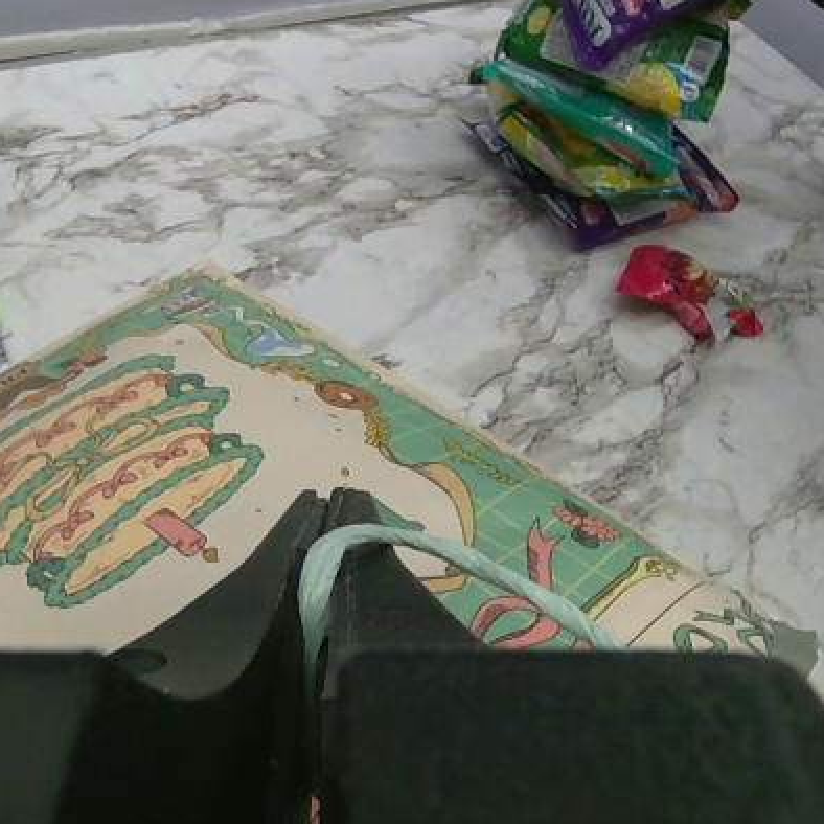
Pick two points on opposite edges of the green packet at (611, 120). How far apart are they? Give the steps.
Actual size ≈ 12.7 cm
Edges: (501, 58), (676, 157)
Size in the image = √((676 − 501)² + (157 − 58)²) = 201 px
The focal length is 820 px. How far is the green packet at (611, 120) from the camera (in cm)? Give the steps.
Distance = focal length × actual size ÷ size in the image = 820 × 12.7 ÷ 201 = 51.8 cm
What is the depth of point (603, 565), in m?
0.200
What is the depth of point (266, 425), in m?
0.255
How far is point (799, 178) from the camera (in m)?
0.662
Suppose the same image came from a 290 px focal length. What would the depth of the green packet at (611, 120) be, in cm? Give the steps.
Distance = focal length × actual size ÷ size in the image = 290 × 12.7 ÷ 201 = 18.3 cm
